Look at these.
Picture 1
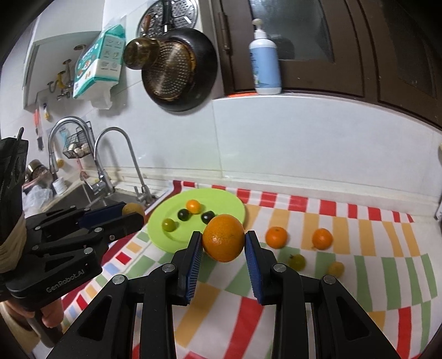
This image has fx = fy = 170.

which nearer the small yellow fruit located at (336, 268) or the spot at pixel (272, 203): the small yellow fruit located at (336, 268)
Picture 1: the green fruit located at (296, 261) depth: 23.1 cm
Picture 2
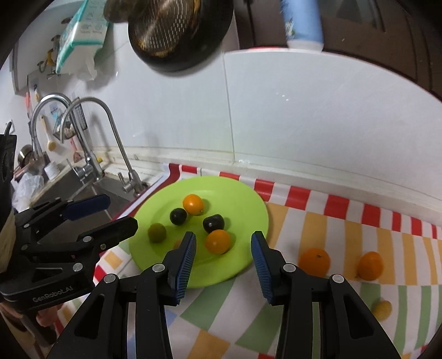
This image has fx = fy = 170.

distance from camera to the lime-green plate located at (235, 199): 28.5 cm
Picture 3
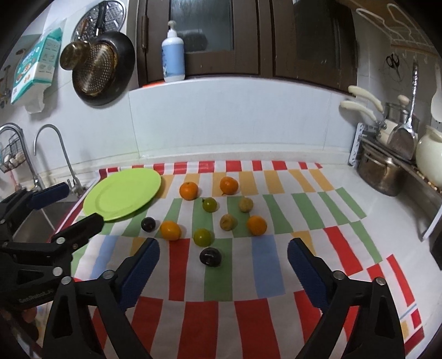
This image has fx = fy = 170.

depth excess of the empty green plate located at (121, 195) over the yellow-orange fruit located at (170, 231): 11.4 cm
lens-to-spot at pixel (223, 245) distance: 26.0 cm
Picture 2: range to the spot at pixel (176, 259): 8.5 cm
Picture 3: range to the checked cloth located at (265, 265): 22.6 cm
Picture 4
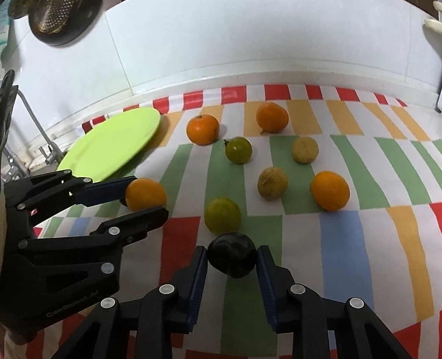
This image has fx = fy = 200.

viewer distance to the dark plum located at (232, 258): 10.6 cm
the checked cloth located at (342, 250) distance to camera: 12.4 cm
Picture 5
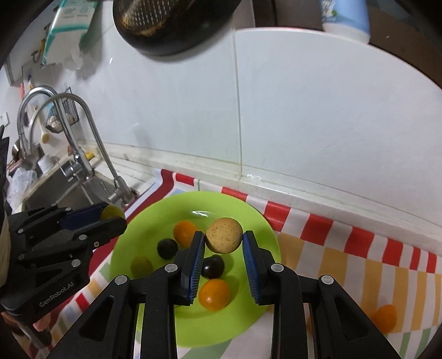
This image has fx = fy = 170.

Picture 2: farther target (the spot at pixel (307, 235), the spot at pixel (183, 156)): the spot at pixel (183, 156)
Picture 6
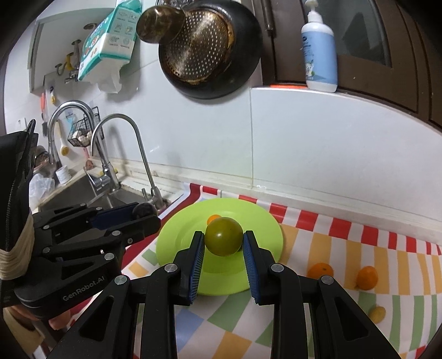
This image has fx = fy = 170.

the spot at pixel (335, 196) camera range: 28.2 cm
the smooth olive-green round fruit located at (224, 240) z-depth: 11.3 cm
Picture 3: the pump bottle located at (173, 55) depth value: 31.9 cm
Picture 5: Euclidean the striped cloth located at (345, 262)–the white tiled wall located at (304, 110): 19.9 cm
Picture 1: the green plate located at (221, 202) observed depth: 41.0 cm
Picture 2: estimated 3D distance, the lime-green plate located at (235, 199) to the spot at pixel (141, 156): 30.9 cm
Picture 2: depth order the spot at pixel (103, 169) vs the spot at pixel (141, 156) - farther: the spot at pixel (103, 169)
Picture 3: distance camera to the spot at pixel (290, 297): 17.8 cm
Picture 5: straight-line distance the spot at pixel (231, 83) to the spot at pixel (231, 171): 13.1 cm
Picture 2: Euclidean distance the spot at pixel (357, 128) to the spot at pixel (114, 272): 43.1 cm
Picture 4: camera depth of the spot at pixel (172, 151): 25.5 cm
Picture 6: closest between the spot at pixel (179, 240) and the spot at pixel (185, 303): the spot at pixel (185, 303)
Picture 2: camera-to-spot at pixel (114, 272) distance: 19.9 cm
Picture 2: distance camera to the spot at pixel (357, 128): 18.4 cm
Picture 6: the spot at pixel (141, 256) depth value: 27.4 cm
